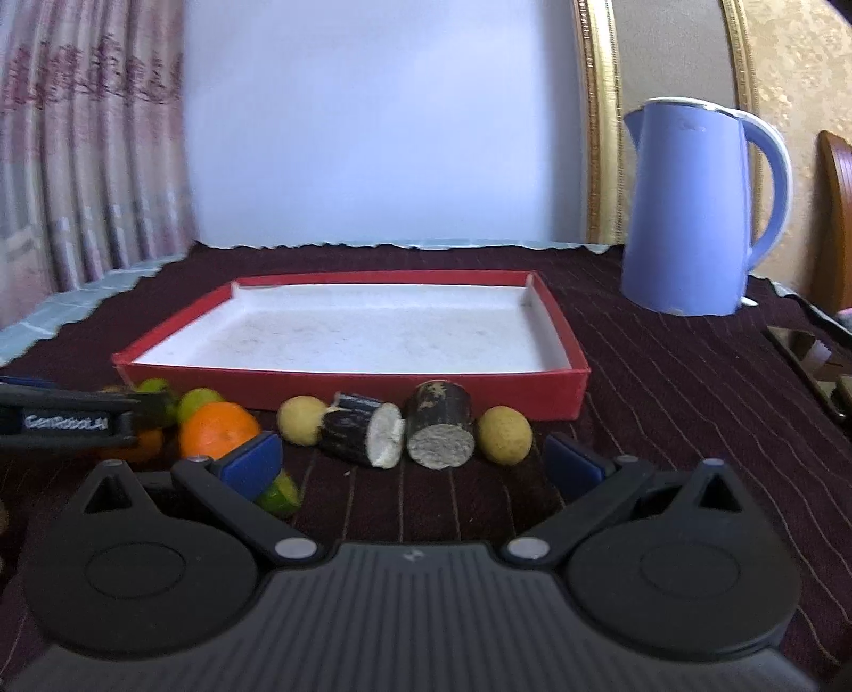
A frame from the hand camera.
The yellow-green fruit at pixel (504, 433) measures 27 millimetres across.
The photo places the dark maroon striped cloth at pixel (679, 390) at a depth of 226 millimetres.
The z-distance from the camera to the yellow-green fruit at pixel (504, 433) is 181 millimetres.
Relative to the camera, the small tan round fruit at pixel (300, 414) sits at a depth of 202 millimetres.
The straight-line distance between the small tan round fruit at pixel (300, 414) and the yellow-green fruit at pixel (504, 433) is 105 millimetres.
